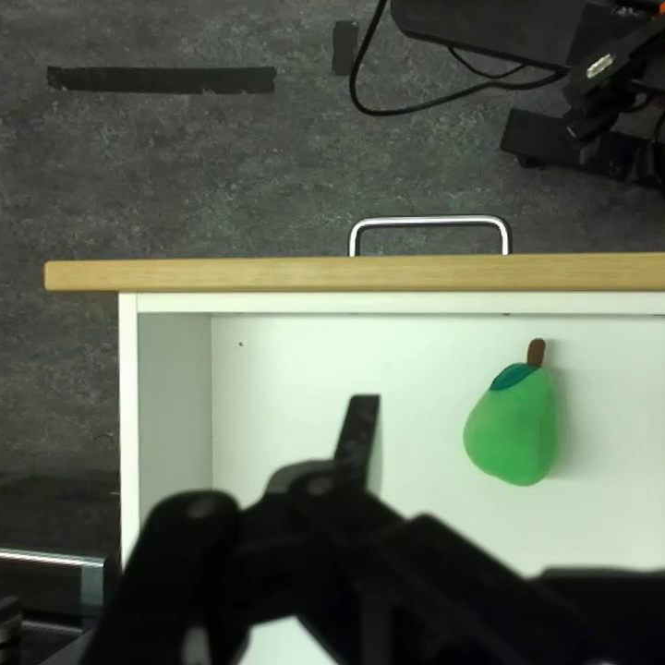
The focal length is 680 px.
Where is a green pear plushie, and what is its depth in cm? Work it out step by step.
Location: (513, 429)
Opposite edges: (508, 366), (512, 484)
Apparent size = √((512 − 508)² + (484 − 366)²) = 118 px
True size ≈ 7.2 cm
Depth = focal length × true size ÷ apparent size = 680 × 7.2 ÷ 118 = 41.5 cm
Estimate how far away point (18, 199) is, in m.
1.406
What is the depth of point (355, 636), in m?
0.103
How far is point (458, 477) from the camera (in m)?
0.499
